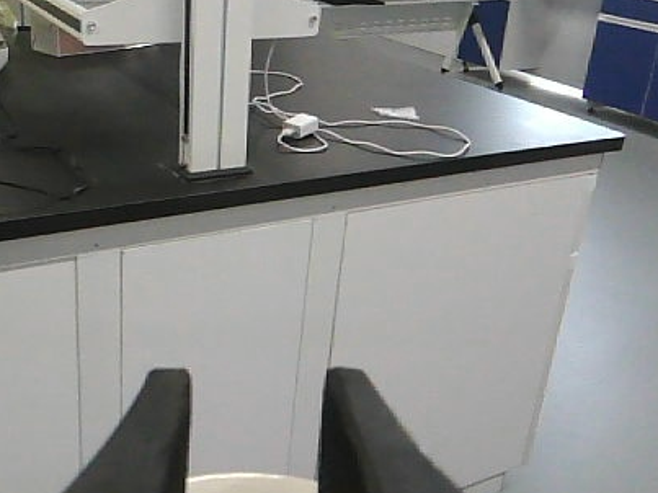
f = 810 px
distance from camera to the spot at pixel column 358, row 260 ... 1.2 m
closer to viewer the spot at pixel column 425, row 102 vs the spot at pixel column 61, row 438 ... the spot at pixel column 61, row 438
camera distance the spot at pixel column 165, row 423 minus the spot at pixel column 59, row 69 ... -1.4 m
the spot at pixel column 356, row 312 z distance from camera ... 1.3 m
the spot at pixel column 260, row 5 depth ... 1.0 m
